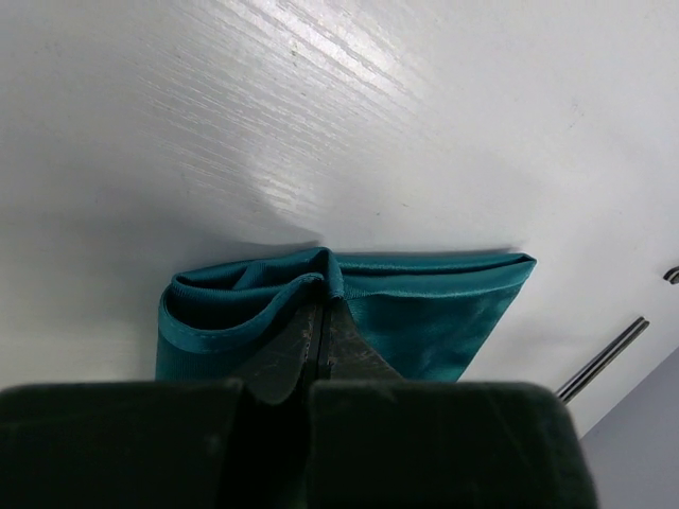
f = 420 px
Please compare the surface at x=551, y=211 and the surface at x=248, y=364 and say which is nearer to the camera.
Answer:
The surface at x=248, y=364 is closer.
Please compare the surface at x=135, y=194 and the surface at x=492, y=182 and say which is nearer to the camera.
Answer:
The surface at x=135, y=194 is closer.
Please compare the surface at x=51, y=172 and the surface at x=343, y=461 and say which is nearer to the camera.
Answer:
The surface at x=343, y=461 is closer.
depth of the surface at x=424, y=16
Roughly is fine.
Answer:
Close to 111 millimetres.
